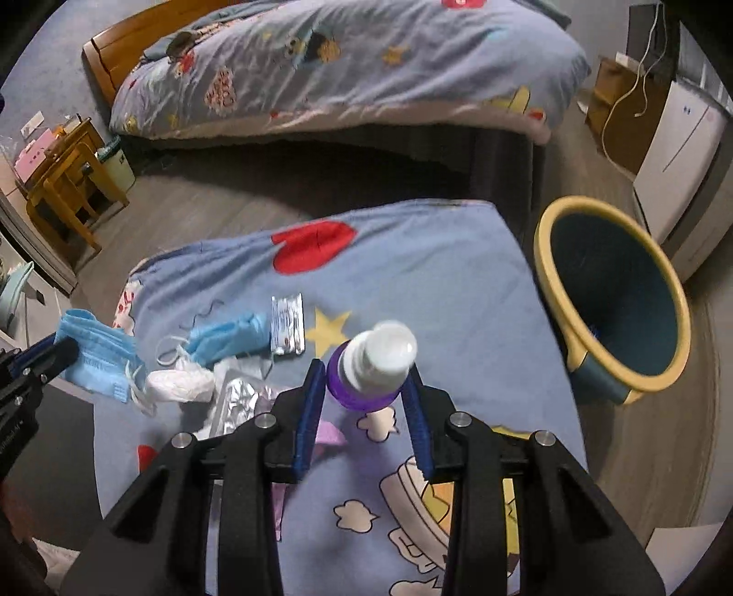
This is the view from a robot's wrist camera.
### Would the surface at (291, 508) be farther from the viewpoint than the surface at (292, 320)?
no

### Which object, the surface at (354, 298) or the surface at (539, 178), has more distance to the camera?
the surface at (539, 178)

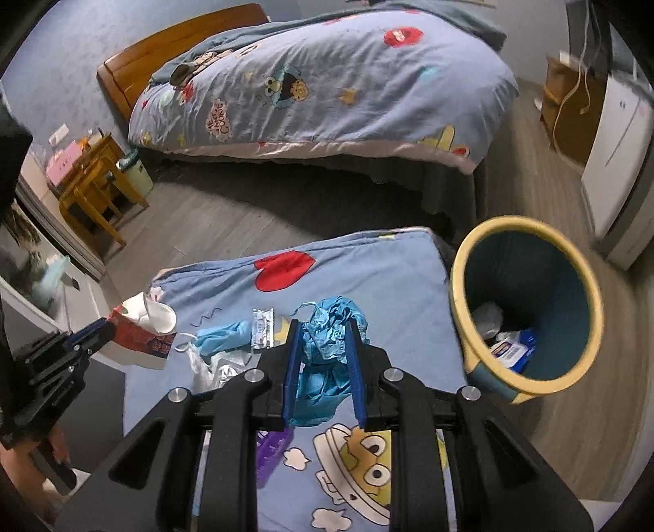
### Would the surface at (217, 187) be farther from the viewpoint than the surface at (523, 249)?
yes

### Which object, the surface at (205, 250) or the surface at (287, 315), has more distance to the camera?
the surface at (205, 250)

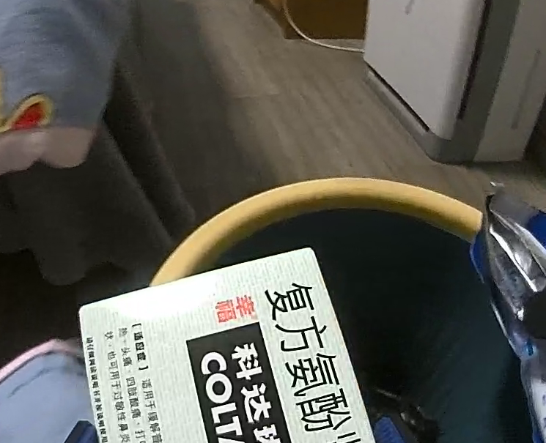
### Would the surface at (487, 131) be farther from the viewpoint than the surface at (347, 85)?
no

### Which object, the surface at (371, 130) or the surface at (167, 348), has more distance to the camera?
the surface at (371, 130)

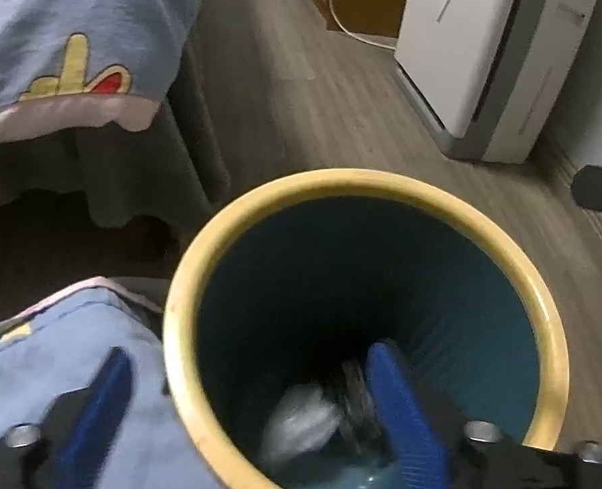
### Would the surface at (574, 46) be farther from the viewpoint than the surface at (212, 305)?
yes

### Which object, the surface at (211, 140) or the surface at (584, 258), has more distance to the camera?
the surface at (584, 258)

